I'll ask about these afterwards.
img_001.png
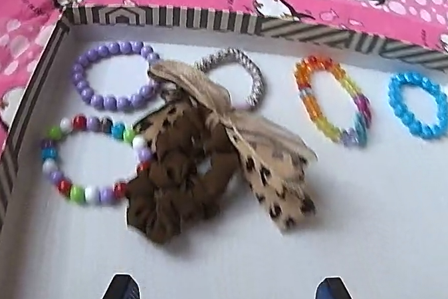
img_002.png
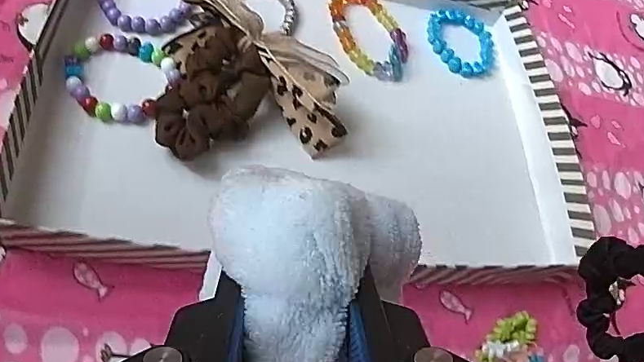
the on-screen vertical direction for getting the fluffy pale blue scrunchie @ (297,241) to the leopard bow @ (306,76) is up
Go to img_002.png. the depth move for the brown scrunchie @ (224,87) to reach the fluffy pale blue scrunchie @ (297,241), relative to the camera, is closer
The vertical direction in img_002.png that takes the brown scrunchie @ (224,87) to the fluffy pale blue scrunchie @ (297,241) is down.
